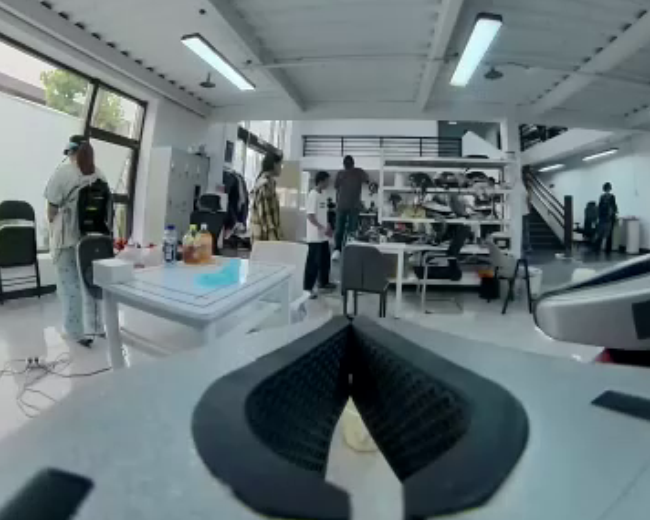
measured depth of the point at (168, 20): 188 centimetres
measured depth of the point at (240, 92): 377 centimetres
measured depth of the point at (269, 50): 249 centimetres
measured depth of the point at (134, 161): 355 centimetres
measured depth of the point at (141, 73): 280 centimetres
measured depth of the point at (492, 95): 315 centimetres
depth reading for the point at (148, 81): 296 centimetres
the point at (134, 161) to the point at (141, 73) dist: 130 centimetres
